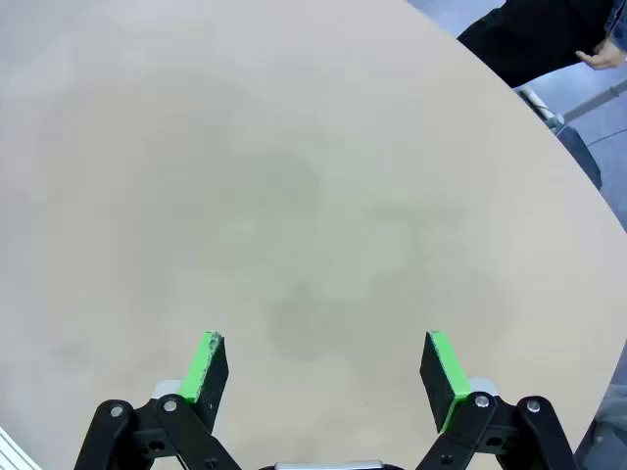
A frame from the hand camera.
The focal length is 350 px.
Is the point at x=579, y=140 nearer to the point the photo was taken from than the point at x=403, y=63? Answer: no
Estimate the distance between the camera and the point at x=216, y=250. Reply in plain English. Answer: Seen from the camera, the point at x=216, y=250 lies at a depth of 24.8 centimetres.
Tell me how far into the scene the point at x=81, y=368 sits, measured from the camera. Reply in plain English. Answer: By my estimate, the point at x=81, y=368 is 21.9 centimetres from the camera.
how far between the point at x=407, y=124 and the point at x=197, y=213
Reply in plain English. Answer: Going straight from the point at x=407, y=124 to the point at x=197, y=213 covers 18.7 centimetres.
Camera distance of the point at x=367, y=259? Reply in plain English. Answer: From the viewpoint of this photo, the point at x=367, y=259 is 26.5 centimetres away.
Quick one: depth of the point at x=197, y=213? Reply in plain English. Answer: The point at x=197, y=213 appears at a camera distance of 24.9 centimetres.
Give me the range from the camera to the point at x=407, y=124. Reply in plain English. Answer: The camera's distance to the point at x=407, y=124 comes out to 28.6 centimetres.
